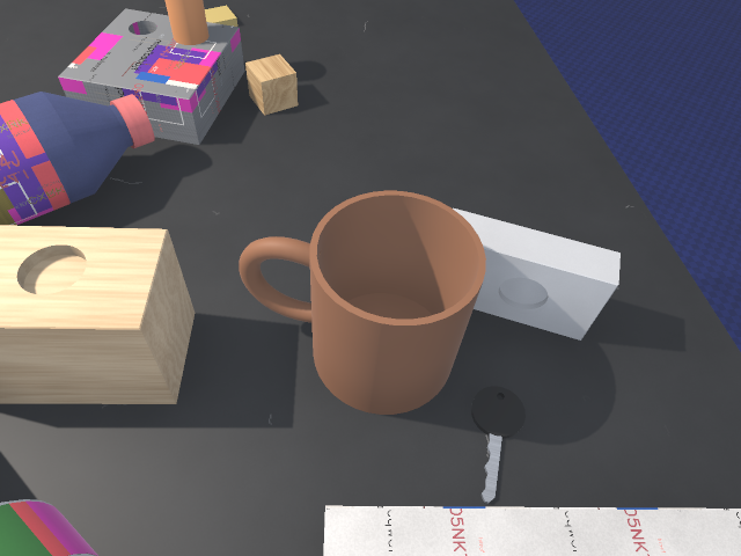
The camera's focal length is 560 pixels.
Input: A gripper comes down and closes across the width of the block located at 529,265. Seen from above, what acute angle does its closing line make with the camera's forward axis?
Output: approximately 18°
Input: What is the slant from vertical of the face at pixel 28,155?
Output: approximately 38°
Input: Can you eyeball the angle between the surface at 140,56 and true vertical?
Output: approximately 90°
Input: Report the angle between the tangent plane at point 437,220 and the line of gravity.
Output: approximately 0°
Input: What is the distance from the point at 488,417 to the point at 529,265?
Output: approximately 3.0in
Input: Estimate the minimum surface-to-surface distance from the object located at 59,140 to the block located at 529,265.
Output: approximately 7.5in
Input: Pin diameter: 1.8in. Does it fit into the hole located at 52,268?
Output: no
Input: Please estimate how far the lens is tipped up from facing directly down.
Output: approximately 38°
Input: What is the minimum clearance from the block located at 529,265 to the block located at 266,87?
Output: approximately 7.1in
